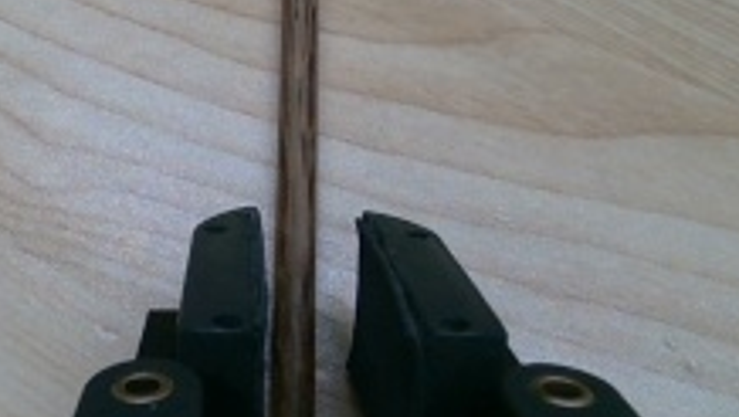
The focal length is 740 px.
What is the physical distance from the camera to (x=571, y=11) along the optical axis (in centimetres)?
15.4

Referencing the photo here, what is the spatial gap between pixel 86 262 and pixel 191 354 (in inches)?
1.94

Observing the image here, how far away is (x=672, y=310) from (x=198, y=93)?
87mm

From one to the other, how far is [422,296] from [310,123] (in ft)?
0.19

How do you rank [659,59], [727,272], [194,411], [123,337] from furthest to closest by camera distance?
[659,59]
[727,272]
[123,337]
[194,411]

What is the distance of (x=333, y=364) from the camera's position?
95 millimetres

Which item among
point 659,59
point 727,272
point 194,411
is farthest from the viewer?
point 659,59

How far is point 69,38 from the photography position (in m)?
0.13

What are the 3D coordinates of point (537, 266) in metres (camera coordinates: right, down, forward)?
(0.026, 0.010, 0.125)

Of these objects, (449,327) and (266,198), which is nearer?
(449,327)

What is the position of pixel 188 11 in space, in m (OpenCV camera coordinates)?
(-0.035, -0.038, 0.139)

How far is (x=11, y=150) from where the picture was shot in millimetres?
119

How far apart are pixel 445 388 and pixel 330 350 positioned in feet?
0.08

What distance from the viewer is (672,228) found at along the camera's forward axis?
0.13 m

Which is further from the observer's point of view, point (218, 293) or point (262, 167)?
point (262, 167)

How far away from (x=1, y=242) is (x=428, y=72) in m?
0.08

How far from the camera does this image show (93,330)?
0.11 m

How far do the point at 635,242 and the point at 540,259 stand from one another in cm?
1.7

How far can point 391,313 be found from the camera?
0.08 m

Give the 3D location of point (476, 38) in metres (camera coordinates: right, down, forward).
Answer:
(0.019, -0.032, 0.147)

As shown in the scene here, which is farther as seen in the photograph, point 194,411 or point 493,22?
point 493,22

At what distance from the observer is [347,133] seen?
0.13 meters

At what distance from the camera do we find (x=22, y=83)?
0.12m
